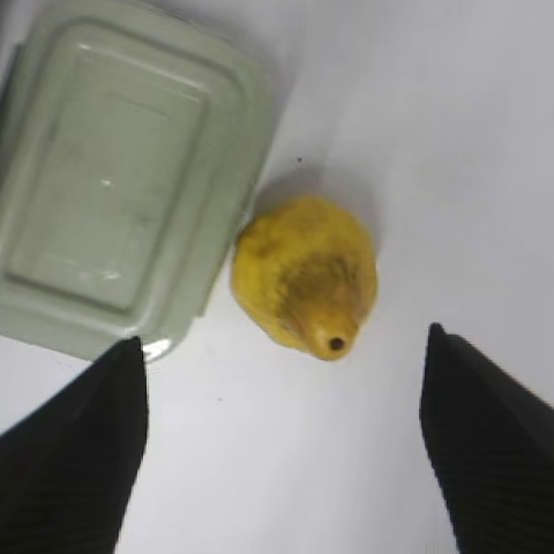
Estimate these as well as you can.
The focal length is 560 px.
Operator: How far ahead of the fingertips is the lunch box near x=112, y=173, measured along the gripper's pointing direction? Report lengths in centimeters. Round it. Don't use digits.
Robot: Thirteen centimetres
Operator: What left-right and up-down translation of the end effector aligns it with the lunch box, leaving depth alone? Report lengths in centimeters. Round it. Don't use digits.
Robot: Seven centimetres to the left, one centimetre up
